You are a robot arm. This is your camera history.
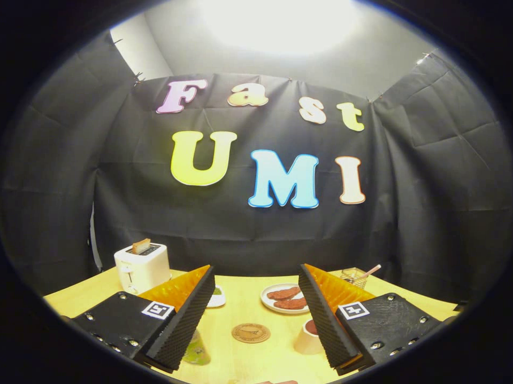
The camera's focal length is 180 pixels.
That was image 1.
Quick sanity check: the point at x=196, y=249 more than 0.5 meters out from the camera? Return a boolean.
True

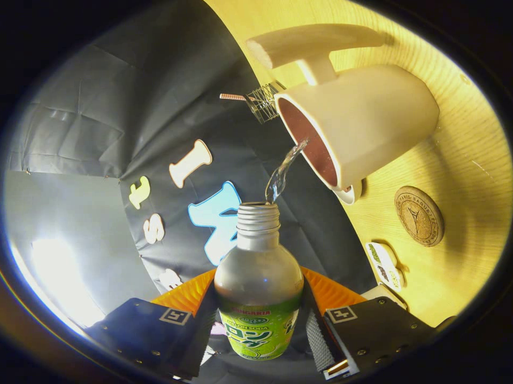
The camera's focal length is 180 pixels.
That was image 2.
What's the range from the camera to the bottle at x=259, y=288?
0.09 meters

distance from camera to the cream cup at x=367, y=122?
0.07 meters

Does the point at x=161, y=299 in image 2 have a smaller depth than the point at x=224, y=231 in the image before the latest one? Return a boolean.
True

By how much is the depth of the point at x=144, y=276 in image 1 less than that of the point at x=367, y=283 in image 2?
0.13 meters

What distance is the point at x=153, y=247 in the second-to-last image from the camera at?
0.51 meters

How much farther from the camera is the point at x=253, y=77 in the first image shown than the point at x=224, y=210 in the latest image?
0.17 meters

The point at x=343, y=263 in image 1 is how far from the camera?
0.77 meters

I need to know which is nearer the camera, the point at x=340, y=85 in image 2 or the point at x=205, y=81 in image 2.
The point at x=340, y=85 in image 2

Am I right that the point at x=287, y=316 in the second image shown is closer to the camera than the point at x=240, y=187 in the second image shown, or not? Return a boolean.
True

